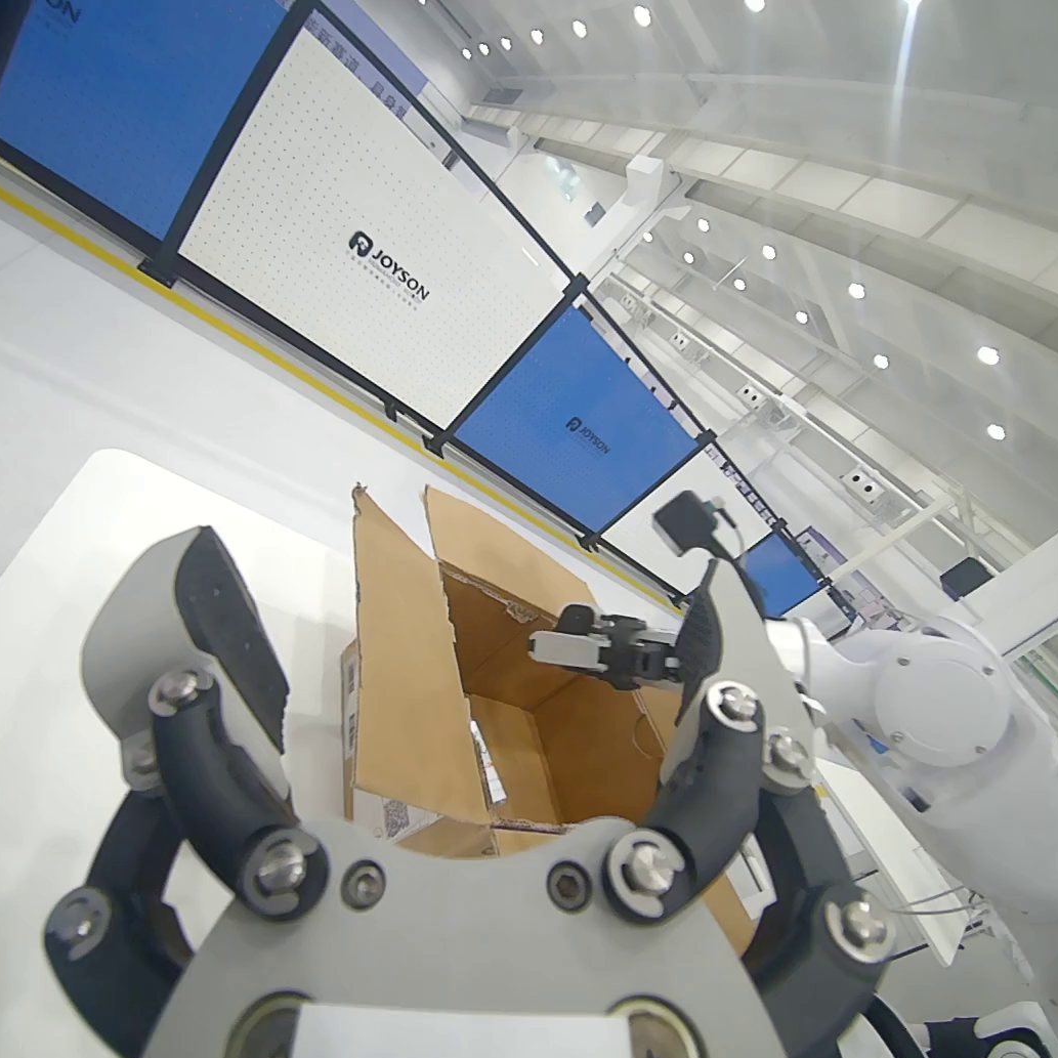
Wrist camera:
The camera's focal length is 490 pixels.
Width across the blue panel @ (x=620, y=472), please.
A: 0.9 metres
B: 0.4 metres
C: 3.8 metres
D: 1.9 metres
A: 0.9 metres
The blue panel @ (x=620, y=472) is how far from the camera?
A: 0.9 metres
B: 1.3 metres
C: 2.0 metres
D: 3.1 metres
D: 3.1 metres
Depth-wise, which is further back, the code label @ (x=393, y=818) or the white pegboard panel @ (x=291, y=173)?
A: the white pegboard panel
B: the code label
A: the white pegboard panel
What distance is there between the white pegboard panel @ (x=291, y=173) and the blue panel @ (x=620, y=472)?
A: 2.3 metres
B: 3.7 metres
C: 1.5 metres
A: 2.3 metres
